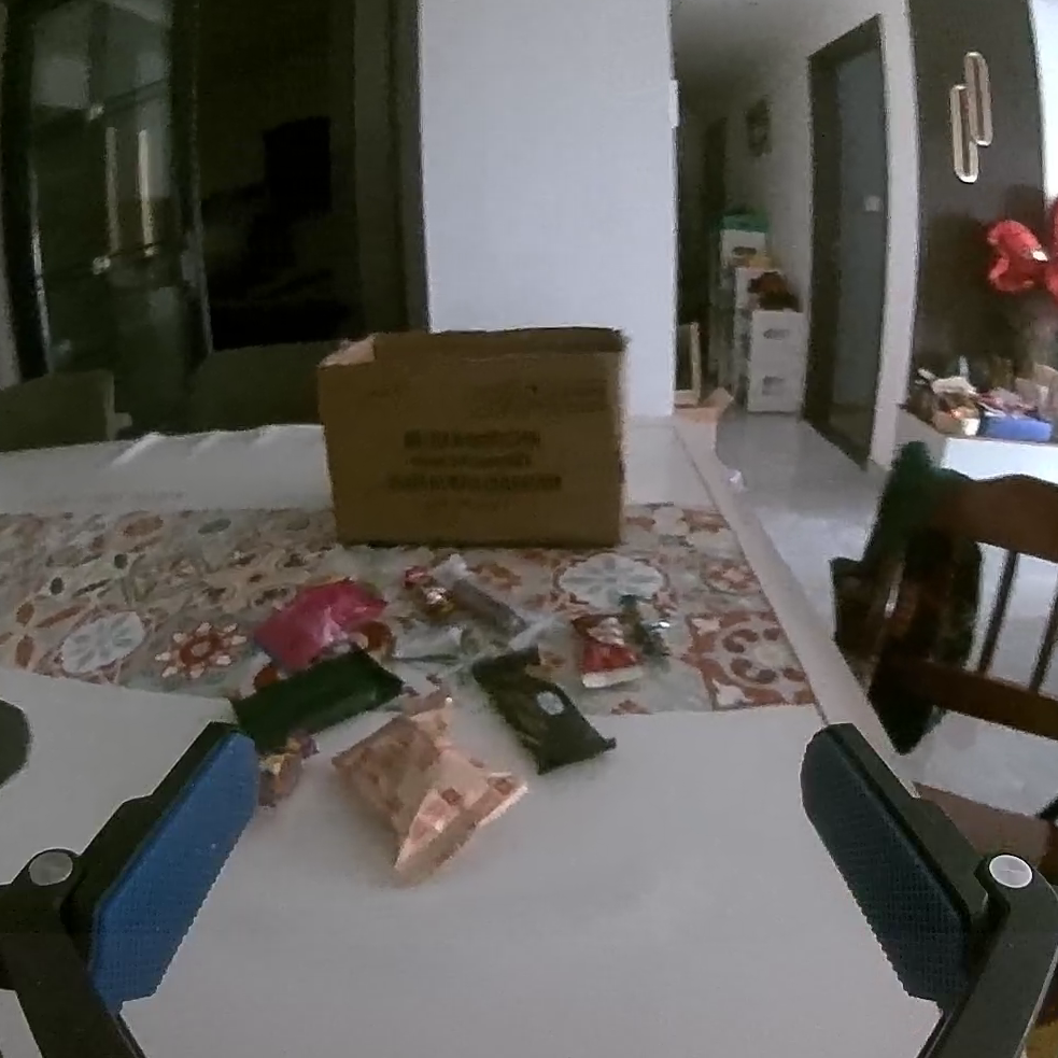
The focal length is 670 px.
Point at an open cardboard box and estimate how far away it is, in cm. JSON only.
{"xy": [479, 455], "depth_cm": 49.2}
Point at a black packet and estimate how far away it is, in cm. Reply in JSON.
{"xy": [544, 719], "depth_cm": 32.7}
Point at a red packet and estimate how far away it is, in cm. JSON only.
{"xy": [608, 649], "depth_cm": 36.8}
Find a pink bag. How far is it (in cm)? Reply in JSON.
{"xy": [318, 622], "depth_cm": 39.9}
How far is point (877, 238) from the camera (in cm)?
254.0
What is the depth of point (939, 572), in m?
0.501
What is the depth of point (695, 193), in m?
4.066
